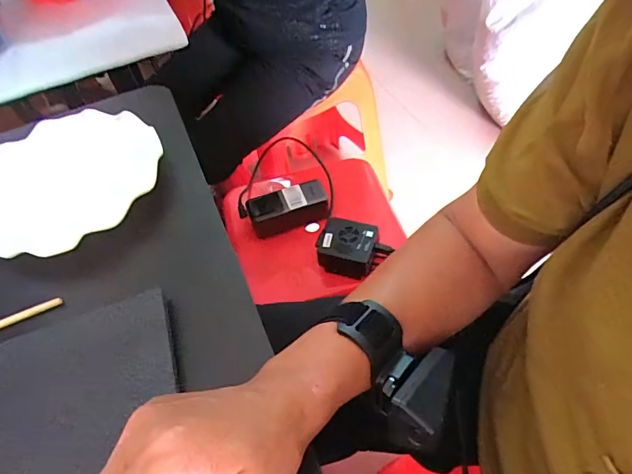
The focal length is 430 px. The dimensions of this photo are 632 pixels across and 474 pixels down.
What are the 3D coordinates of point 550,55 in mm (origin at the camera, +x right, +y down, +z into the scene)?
(713, -554, 1316)

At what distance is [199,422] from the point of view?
0.20 meters

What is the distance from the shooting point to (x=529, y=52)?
1.31 meters

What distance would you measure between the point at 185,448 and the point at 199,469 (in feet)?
0.04

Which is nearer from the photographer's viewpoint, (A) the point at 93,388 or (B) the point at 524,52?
(A) the point at 93,388

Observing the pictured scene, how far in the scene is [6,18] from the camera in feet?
2.33

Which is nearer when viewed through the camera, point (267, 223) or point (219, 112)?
point (267, 223)

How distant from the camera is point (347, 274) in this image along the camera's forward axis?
0.65 metres

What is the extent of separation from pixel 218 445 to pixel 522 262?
10.08 inches

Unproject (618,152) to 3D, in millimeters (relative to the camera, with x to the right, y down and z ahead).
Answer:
(151, -43, 216)

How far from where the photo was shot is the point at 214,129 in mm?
1062

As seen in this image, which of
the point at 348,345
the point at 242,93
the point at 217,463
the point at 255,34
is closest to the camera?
the point at 217,463

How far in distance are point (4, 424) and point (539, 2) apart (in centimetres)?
146.9

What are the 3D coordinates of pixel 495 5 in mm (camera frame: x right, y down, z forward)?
(523, -675, 1261)

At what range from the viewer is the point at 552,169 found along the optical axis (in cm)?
25.0

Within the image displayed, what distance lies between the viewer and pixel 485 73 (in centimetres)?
142.0

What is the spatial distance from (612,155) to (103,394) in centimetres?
33.9

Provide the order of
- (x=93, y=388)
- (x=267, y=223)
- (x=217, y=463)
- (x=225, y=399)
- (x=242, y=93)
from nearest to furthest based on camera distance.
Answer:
(x=217, y=463) → (x=225, y=399) → (x=93, y=388) → (x=267, y=223) → (x=242, y=93)

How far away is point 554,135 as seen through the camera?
24.2cm

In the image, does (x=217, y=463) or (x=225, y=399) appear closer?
(x=217, y=463)

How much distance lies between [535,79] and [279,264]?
114.8 centimetres

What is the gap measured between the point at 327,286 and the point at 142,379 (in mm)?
399

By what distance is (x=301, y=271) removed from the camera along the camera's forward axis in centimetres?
68.1
